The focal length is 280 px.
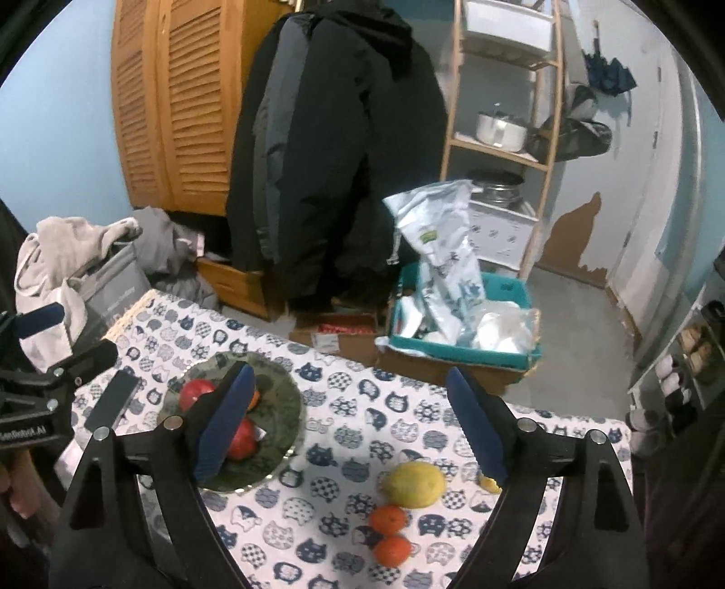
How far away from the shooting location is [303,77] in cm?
44.8

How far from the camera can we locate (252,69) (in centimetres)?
49.5

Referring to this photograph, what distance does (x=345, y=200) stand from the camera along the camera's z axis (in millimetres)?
581

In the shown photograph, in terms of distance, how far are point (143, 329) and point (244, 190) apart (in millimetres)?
412

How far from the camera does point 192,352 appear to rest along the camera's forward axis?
487 millimetres

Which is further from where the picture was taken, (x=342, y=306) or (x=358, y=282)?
(x=342, y=306)

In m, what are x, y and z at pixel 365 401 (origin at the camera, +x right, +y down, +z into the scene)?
(0.023, 0.164, 0.404)

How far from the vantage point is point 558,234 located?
1.28 meters

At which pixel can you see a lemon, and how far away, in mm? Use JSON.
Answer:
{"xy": [413, 484], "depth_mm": 273}

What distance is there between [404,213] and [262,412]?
0.44 meters

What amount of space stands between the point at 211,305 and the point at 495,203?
106.6 centimetres

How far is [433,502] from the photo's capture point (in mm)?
268

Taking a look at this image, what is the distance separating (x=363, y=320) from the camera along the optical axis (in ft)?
2.90

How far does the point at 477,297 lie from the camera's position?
63.1 cm

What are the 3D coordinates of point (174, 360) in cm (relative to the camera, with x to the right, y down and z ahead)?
(-35.4, 13.5, 47.1)

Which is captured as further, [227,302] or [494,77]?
[227,302]

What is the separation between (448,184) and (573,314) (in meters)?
1.18

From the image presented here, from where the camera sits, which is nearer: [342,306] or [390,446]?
[390,446]
